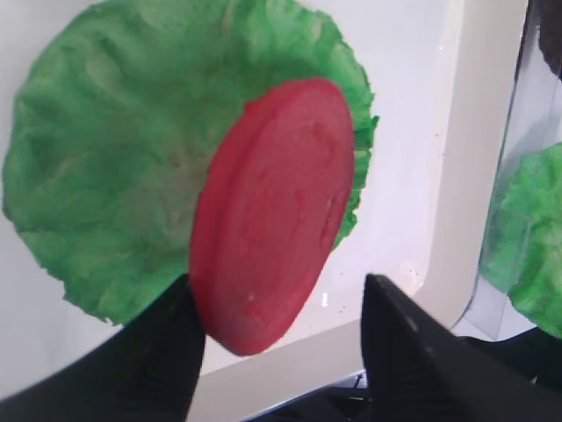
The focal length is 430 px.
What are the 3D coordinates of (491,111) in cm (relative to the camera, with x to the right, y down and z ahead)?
(9.0, -3.5, 18.7)

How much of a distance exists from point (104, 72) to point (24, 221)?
48 mm

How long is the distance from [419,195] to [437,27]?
0.253ft

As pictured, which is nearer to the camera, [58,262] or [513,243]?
[58,262]

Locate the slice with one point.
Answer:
(273, 211)

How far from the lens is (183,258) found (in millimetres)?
151

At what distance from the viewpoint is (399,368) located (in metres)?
0.089

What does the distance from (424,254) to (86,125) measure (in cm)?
17.9

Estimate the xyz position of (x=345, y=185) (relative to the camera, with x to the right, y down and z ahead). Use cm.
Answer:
(2.2, -0.2, 14.5)

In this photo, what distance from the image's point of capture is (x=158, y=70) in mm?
121

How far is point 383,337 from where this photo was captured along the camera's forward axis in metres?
0.099

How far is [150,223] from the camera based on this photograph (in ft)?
0.459

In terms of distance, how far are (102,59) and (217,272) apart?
0.065 metres

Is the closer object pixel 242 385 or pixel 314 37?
pixel 314 37

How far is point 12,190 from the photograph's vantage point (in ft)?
0.387

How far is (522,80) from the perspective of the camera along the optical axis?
0.199 m

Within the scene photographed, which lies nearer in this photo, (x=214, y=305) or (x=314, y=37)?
(x=214, y=305)

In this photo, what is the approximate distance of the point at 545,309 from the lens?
24.6 centimetres
